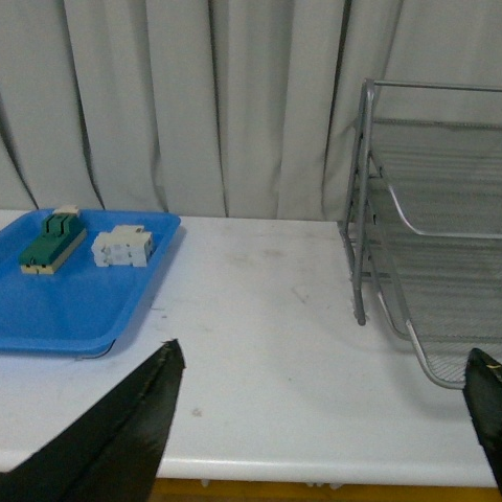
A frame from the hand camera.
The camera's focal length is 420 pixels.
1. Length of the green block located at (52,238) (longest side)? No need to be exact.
118 mm
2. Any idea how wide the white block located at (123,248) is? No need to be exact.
84 mm
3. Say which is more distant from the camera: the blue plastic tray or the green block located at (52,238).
the green block
